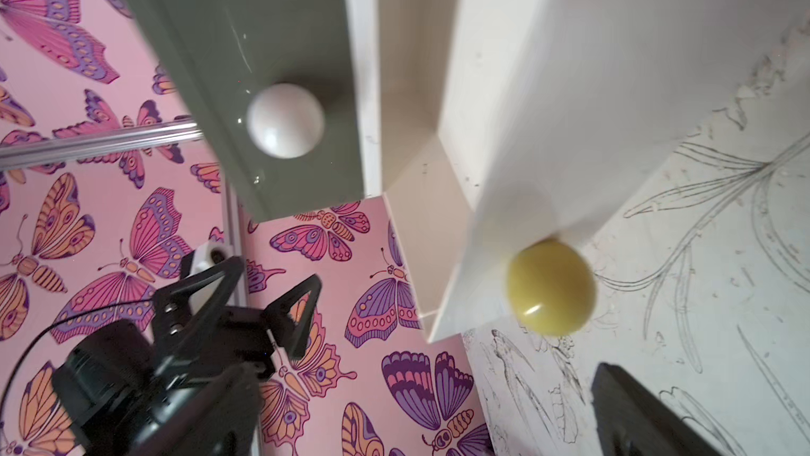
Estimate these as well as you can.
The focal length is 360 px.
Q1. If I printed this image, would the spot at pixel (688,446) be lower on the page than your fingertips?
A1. Yes.

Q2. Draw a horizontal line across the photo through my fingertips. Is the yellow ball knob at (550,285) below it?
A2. No.

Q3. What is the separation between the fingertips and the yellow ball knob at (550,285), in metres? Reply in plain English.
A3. The distance from the fingertips to the yellow ball knob at (550,285) is 0.045 metres.

